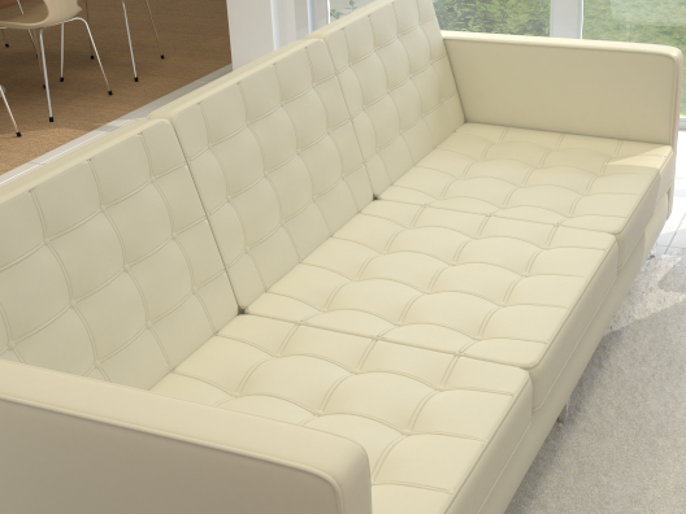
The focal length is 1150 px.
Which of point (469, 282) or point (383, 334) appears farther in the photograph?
point (469, 282)

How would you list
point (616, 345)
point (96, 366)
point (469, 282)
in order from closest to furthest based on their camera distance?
point (96, 366)
point (469, 282)
point (616, 345)

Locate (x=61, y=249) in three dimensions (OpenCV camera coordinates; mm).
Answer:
(-552, -14, 2278)

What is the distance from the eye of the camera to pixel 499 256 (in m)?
2.99

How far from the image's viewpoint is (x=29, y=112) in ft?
19.7

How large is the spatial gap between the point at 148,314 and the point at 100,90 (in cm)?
409

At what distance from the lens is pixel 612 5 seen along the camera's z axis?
517 centimetres

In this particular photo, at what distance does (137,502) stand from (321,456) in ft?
1.14

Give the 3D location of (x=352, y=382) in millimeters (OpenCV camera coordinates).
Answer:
(21, 266, 2440)

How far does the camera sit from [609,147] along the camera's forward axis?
12.3 ft

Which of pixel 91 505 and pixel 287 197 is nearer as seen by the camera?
pixel 91 505

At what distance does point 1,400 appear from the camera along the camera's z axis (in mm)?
1871

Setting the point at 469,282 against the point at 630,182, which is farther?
the point at 630,182

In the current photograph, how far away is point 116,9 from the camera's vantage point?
828cm

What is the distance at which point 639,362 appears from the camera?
10.9ft

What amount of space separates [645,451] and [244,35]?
11.9 feet

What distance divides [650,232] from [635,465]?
0.95 metres

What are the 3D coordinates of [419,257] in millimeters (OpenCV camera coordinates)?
(200, 2, 3007)

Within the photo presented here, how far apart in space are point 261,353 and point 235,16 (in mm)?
3601

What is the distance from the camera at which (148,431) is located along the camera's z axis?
68.8 inches

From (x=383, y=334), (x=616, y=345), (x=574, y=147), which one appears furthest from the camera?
(x=574, y=147)

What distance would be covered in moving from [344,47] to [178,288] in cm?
110

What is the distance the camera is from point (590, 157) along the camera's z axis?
365cm
